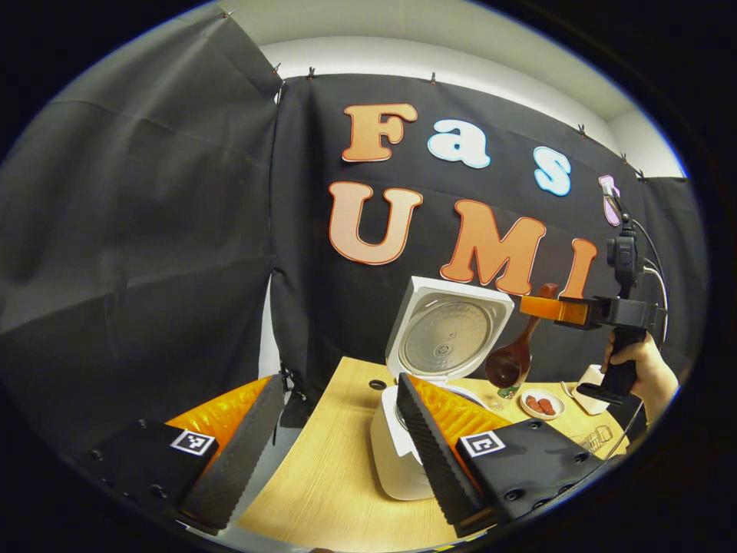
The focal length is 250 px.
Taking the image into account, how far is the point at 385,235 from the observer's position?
2.744 feet

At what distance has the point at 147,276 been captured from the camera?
1.166ft

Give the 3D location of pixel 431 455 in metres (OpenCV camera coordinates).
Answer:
(0.031, 0.085, 0.076)

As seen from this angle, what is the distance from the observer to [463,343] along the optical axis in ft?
1.56

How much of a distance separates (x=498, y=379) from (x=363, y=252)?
2.127 ft

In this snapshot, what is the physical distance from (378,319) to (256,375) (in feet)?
2.19

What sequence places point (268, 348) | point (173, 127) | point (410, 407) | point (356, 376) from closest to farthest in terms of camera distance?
point (410, 407) → point (173, 127) → point (356, 376) → point (268, 348)

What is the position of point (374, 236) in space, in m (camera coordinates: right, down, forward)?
(0.022, -0.156, 0.847)

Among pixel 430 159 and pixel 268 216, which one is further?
pixel 268 216

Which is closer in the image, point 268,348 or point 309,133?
point 309,133

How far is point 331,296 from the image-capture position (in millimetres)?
952

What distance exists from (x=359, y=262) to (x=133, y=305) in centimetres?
72.0

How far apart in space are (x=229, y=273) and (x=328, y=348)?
58.0 cm

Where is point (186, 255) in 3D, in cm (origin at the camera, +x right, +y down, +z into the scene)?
(-43.4, -6.1, 47.3)

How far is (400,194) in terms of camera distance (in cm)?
79.3

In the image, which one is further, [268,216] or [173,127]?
[268,216]

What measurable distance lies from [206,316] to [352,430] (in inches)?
20.29

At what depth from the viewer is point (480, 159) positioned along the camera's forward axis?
28.93 inches

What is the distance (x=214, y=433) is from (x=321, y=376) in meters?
1.12

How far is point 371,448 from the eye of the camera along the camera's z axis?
1.333 feet

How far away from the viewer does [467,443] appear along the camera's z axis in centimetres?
6.6

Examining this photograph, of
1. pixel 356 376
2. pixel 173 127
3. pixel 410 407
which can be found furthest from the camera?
pixel 356 376

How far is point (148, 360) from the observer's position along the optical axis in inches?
13.87
